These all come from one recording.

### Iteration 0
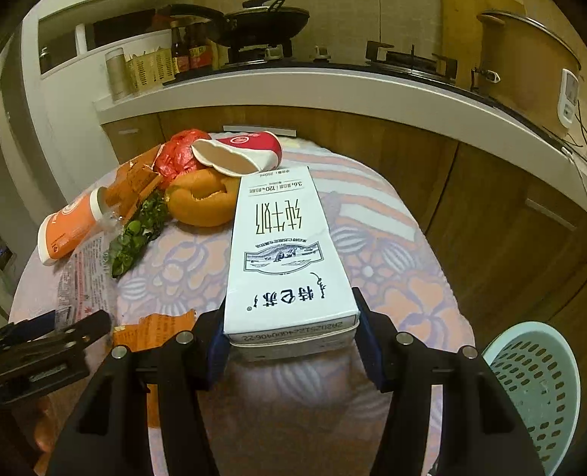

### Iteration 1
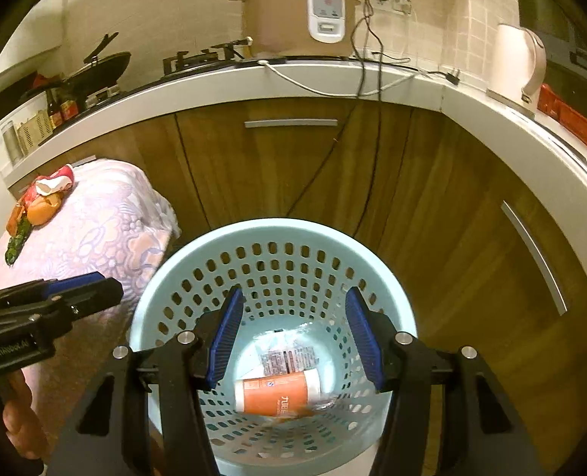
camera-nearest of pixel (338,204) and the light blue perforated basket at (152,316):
The light blue perforated basket at (152,316)
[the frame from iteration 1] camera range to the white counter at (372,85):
259 mm
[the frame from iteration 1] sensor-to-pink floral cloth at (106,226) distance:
212 mm
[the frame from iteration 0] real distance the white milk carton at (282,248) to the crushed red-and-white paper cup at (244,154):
114 mm
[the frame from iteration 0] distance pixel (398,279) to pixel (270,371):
111 mm
